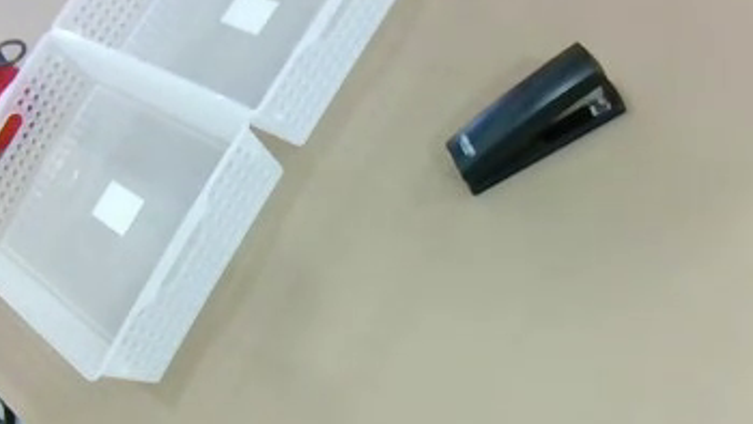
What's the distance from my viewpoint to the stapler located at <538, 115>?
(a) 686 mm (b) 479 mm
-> b
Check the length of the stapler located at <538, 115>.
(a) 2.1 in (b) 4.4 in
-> b
